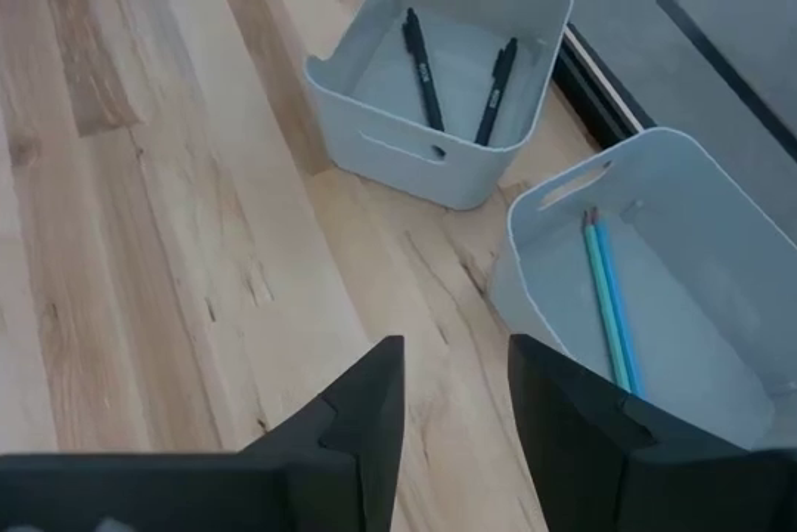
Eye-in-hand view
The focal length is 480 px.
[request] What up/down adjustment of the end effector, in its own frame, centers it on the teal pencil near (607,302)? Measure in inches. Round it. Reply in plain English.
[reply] The up/down offset of the teal pencil near (607,302) from the tool axis, in the gripper frame, is 3in down.
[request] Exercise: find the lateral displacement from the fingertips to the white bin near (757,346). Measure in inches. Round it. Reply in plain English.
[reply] Lining my fingers up with the white bin near (757,346) takes a sideways move of 8in right.
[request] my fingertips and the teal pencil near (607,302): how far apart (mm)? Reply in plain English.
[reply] The teal pencil near (607,302) sits 236mm from the gripper's fingertips.
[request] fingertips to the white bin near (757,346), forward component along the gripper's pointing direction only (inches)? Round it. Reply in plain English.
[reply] The axial distance from the jaws to the white bin near (757,346) is 7in.
